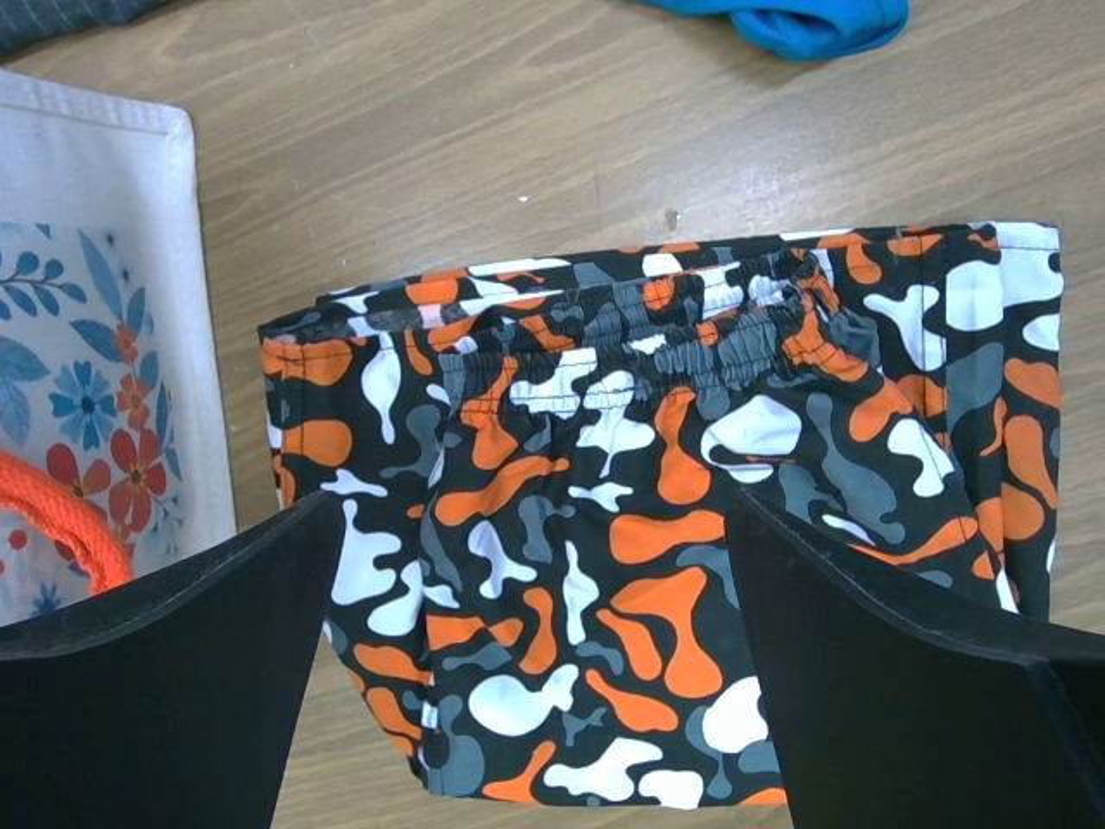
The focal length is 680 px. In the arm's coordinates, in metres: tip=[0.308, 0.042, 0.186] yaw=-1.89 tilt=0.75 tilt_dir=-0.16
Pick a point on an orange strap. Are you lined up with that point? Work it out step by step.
Orange strap: pixel (63, 517)
Going straight down, the gripper lands at: (592, 418)
Gap right in the picture ≈ -0.170 m
Gap up in the picture ≈ -0.022 m
Picture right, in the arm's axes = (cos(yaw), sin(yaw)) = (cos(-1.89), sin(-1.89)) = (-0.314, -0.949)
Picture up, in the arm's axes = (-sin(yaw), cos(yaw)) = (0.949, -0.314)
Move = gap right * picture right + gap up * picture up = -0.170 * (-0.314, -0.949) + (-0.022) * (0.949, -0.314) = (0.033, 0.168) m
Goal = tip + move = (0.308, 0.042) + (0.033, 0.168) = (0.341, 0.210) m
Length of the move = sqrt(0.033^2 + 0.168^2) = 0.171 m
Lined up (within 0.02 m)? 0.171 >= 0.02, so no
